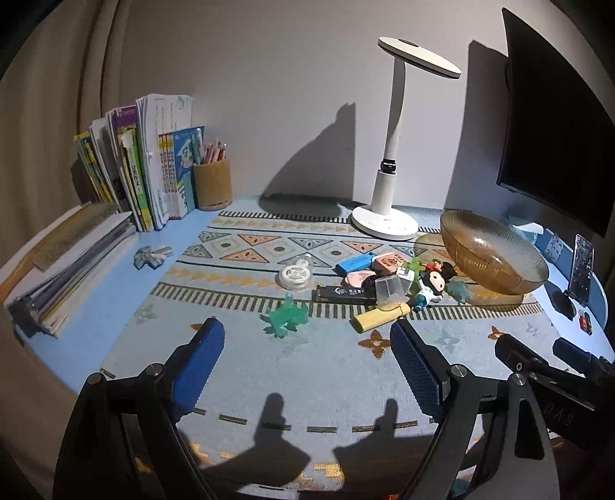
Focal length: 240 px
Depth-wise, the spot at pixel x=262, y=65 exceeds the spot at pixel x=229, y=360 by twenty centimetres.
In the real scene, the spot at pixel x=468, y=269 and the spot at pixel x=229, y=360 are separated by thirty-seven centimetres, point to point.
Weighing the spot at pixel x=189, y=122 against the spot at pixel x=222, y=374 for camera distance, the nearer is the spot at pixel x=222, y=374.
Checking the spot at pixel x=468, y=269 against the spot at pixel x=265, y=104, the farther from the camera turns out to be the spot at pixel x=265, y=104.
The picture puts the spot at pixel x=196, y=147 at a depth of forty-eight centimetres.
The distance separating the spot at pixel x=222, y=374 and the spot at pixel x=262, y=65 is roughly sixty-one centimetres.
The vector from the spot at pixel x=189, y=122 to the spot at pixel x=265, y=104 has a length of twenty-one centimetres.
